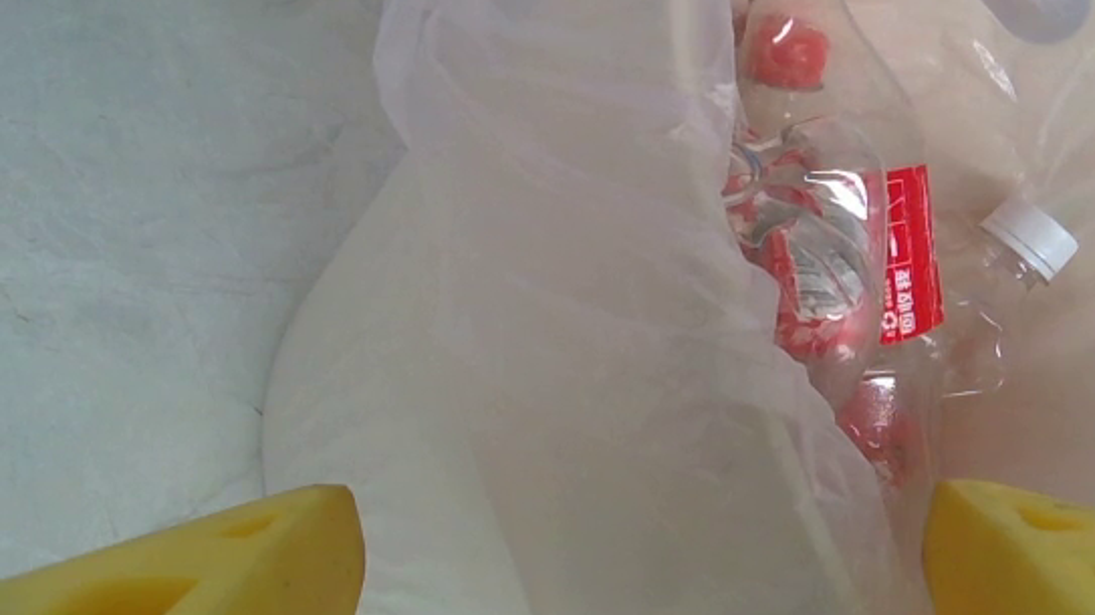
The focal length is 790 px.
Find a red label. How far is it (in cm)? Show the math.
Pixel: (912, 295)
Opposite edges: (912, 168), (912, 335)
Apparent size = 335 − 168 = 167 px
True size ≈ 4.4 cm
Depth = focal length × true size / apparent size = 790 × 4.4 / 167 = 20.8 cm
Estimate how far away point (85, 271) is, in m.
0.300
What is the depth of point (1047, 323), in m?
0.277
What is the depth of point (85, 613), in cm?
6.9
